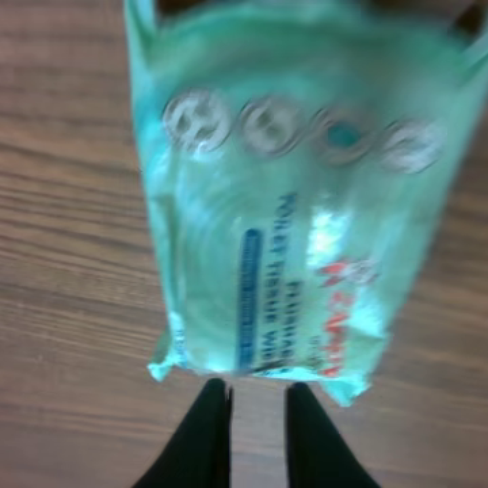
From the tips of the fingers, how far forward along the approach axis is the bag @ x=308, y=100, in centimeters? The bag @ x=308, y=100: 2.0 cm.
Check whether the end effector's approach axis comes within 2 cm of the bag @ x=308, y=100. No
